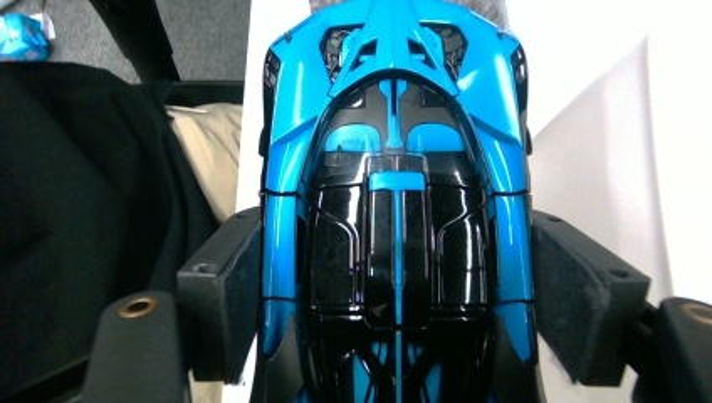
- What is the range offset of the spot at (581,158) behind the spot at (427,24)? Use a full sentence.
- From the viewpoint, the spot at (581,158) is farther than the spot at (427,24) by approximately 0.174 m.
- Is the spot at (415,192) more than 0.045 m from where the picture was taken?
- Yes
- Tell me how far into the scene the spot at (79,36) sits, measured from the camera. Use a full sentence.
- The distance between the lens and the spot at (79,36) is 1.077 m.
